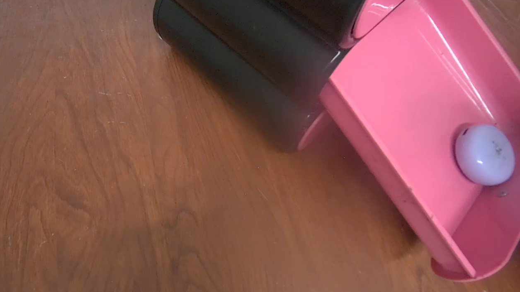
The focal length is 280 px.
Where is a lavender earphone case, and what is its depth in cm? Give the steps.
Position in the image: (484, 155)
Edges: (484, 124), (484, 186)
Apparent size = 186 - 124 = 62 px
Real size ~ 4.8 cm
Depth = focal length * real size / apparent size = 280 * 4.8 / 62 = 21.7 cm
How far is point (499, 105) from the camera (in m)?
0.26
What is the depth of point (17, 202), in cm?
23.9
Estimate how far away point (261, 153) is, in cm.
27.4
